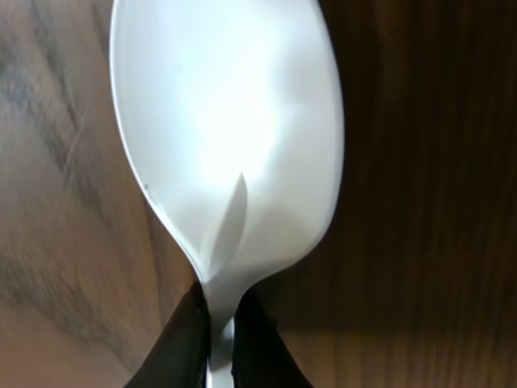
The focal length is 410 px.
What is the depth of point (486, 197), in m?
0.08
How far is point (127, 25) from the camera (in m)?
0.06
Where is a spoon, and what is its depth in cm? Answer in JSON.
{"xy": [226, 75], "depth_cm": 6.6}
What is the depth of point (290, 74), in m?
0.07
